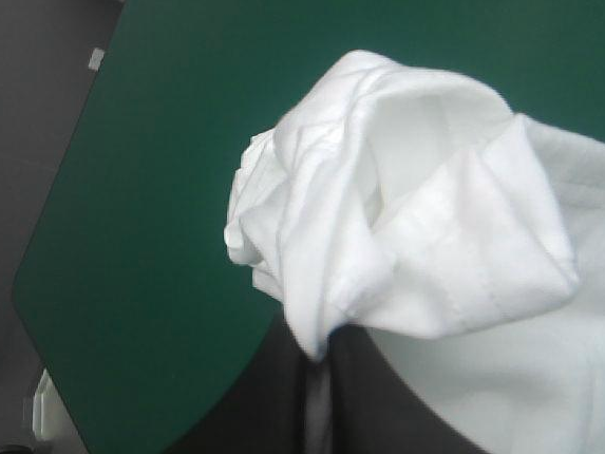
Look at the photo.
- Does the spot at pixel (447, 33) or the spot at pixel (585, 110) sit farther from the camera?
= spot at pixel (447, 33)
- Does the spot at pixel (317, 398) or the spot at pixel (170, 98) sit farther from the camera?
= spot at pixel (170, 98)
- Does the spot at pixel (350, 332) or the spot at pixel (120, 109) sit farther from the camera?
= spot at pixel (120, 109)
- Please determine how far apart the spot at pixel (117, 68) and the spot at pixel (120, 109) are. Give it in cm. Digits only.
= 6.2
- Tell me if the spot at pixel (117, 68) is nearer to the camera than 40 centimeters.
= No
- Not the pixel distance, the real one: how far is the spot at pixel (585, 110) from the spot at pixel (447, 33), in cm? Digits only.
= 10.5
